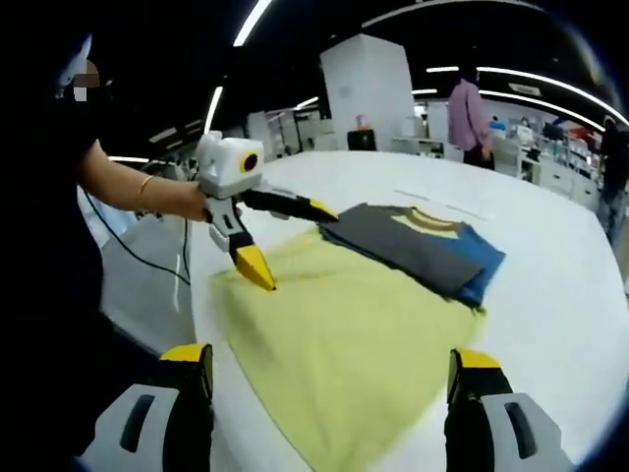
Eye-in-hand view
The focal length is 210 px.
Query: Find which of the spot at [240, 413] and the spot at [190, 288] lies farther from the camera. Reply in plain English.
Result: The spot at [190, 288].
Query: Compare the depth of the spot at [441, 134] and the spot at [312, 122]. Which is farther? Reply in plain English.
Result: the spot at [312, 122]
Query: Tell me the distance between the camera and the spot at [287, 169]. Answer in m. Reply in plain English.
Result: That's 1.175 m.
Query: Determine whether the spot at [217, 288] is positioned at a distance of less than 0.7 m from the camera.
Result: Yes
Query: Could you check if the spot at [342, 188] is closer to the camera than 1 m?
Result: Yes
